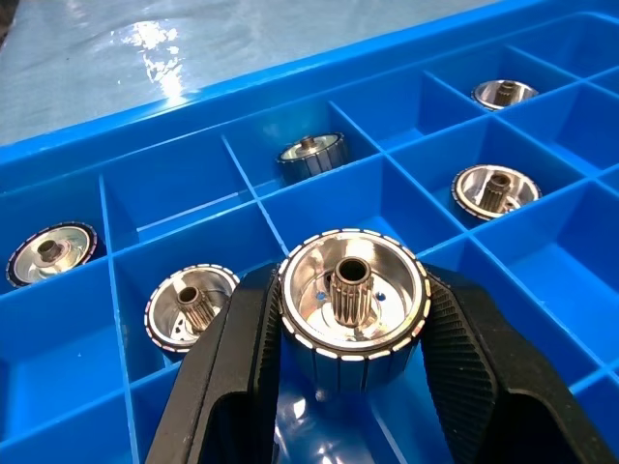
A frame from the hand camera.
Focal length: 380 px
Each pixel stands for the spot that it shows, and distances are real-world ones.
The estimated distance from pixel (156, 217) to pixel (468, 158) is 15 centimeters.
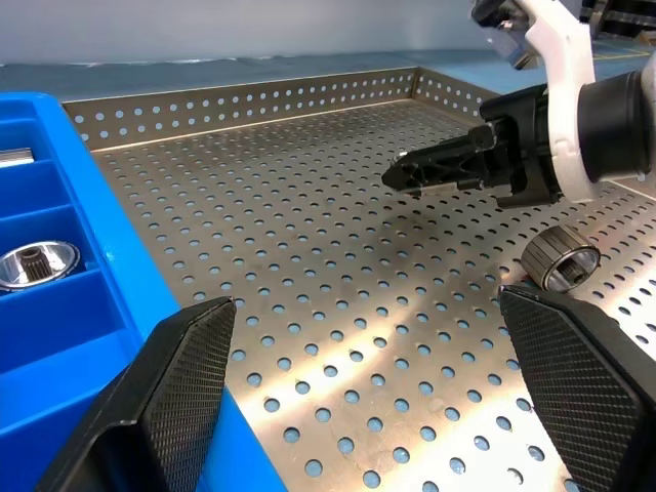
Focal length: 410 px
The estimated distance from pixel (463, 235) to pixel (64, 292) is 24 centimeters.
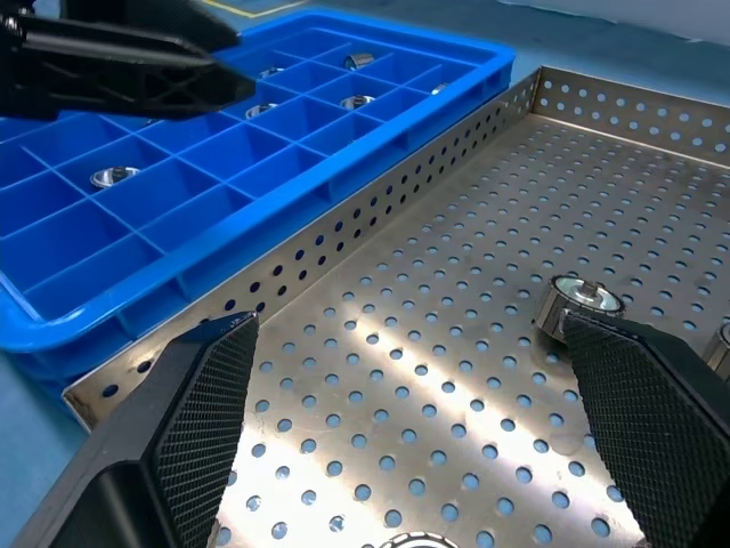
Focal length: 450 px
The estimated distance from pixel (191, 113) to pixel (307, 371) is 13 centimeters.
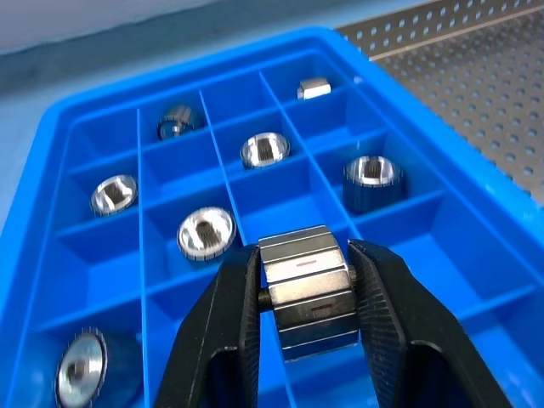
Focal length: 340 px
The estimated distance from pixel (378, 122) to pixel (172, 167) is 14 centimeters.
